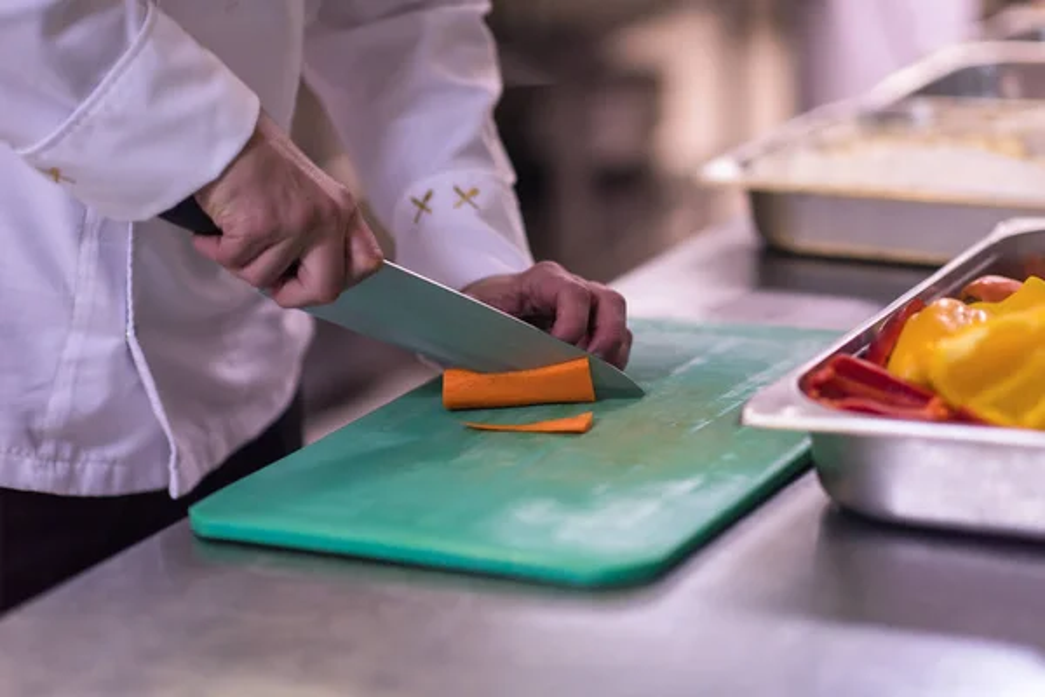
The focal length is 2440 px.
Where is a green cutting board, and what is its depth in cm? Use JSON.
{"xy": [540, 478], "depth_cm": 145.6}
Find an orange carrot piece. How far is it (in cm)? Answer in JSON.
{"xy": [519, 387], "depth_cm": 159.6}
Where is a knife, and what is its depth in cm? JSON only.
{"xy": [439, 321], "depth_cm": 156.4}
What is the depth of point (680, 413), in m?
1.580
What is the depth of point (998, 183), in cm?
201.8
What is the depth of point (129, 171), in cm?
146.9
